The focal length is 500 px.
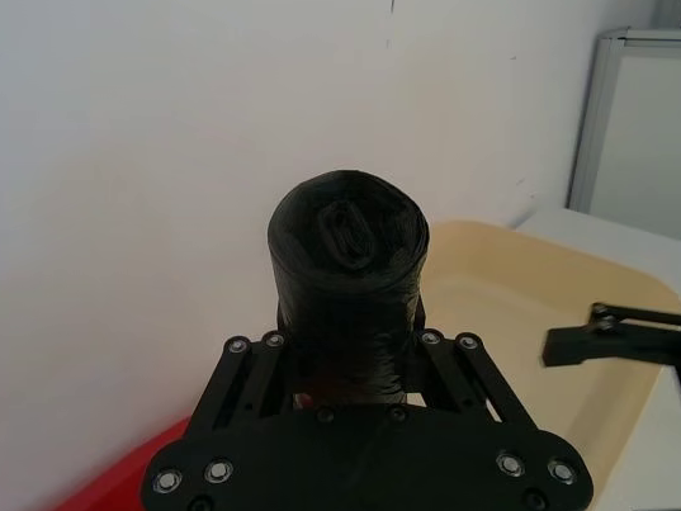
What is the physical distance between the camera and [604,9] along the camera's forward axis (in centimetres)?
73.4

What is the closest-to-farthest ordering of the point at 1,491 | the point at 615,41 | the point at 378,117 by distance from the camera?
the point at 1,491, the point at 378,117, the point at 615,41

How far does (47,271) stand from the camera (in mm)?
265

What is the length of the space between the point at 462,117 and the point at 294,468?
1.594ft

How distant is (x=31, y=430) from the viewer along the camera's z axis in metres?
0.282

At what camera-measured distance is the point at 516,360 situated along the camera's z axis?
499 millimetres

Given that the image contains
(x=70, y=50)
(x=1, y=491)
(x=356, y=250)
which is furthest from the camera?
(x=1, y=491)

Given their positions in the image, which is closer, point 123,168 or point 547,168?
point 123,168

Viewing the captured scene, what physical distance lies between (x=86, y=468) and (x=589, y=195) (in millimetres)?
835

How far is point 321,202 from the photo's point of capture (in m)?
0.145

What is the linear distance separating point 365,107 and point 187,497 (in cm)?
35.9

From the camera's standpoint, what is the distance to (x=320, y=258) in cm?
13.8

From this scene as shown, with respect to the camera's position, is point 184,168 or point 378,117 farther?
point 378,117

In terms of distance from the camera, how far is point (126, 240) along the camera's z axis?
0.295m

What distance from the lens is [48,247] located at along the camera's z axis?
0.262 m

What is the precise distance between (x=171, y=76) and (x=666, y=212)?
804mm

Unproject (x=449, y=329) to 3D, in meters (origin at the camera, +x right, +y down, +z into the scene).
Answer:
(0.117, 0.079, 0.539)

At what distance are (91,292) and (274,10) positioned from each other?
0.684ft

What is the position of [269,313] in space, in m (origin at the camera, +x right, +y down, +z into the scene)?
(-0.058, 0.048, 0.410)

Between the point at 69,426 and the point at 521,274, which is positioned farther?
the point at 521,274

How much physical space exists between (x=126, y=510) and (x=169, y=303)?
0.461 ft

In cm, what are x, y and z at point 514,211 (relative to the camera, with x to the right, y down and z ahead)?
(25.2, -6.4, 72.6)

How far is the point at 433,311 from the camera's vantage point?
563 mm
